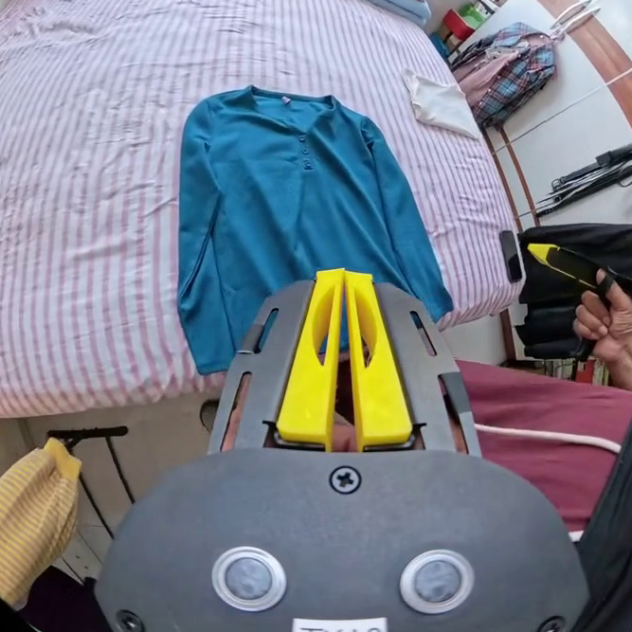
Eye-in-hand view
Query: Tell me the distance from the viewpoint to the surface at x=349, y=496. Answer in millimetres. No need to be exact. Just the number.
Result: 50
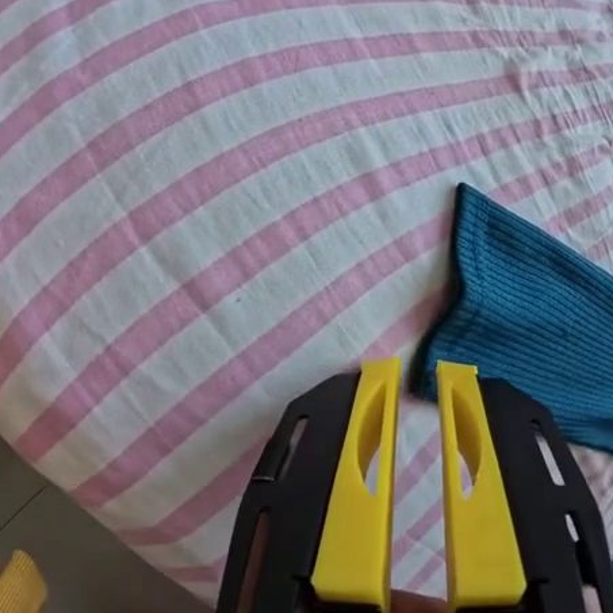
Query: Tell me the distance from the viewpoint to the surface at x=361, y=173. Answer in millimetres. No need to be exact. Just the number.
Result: 227
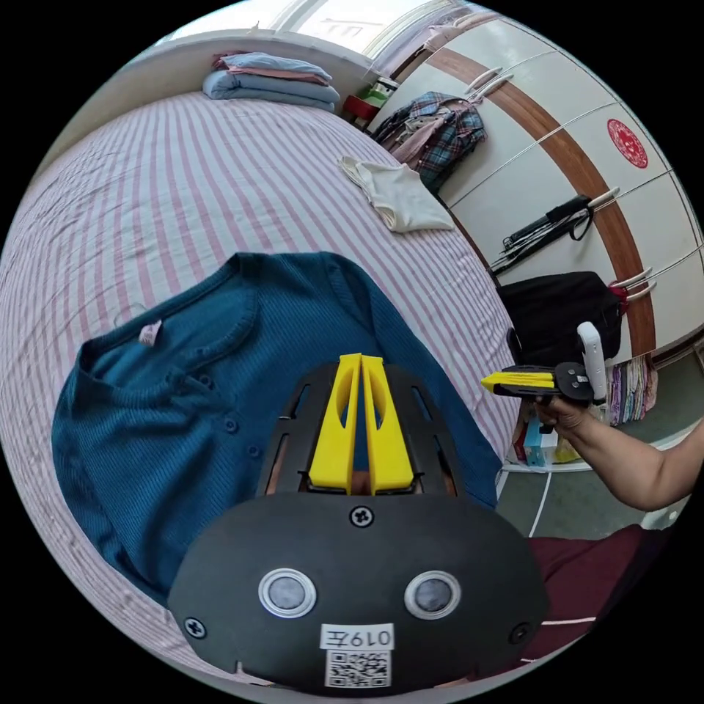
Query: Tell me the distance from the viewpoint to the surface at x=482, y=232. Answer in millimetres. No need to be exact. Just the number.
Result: 1307
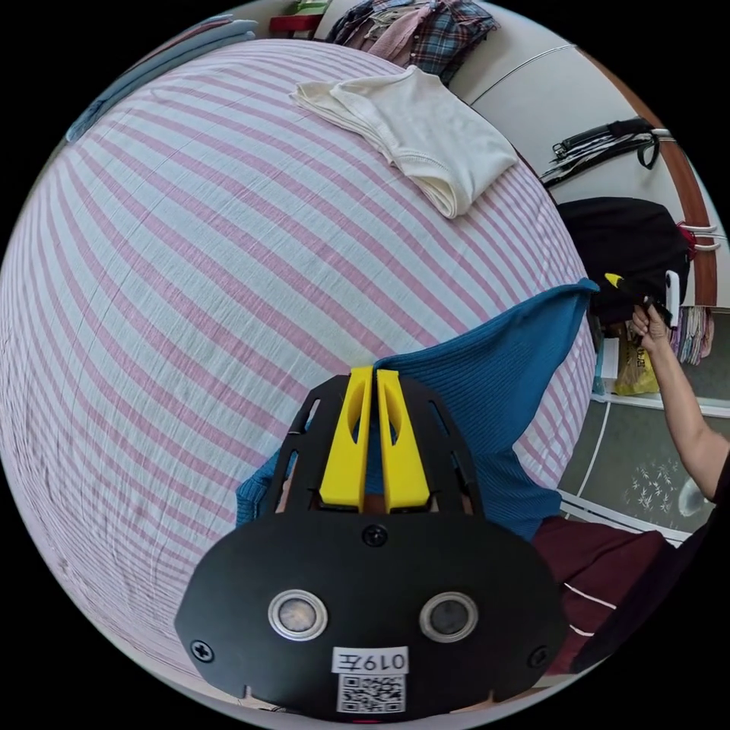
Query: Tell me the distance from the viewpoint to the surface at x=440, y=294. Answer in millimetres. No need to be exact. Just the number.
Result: 263
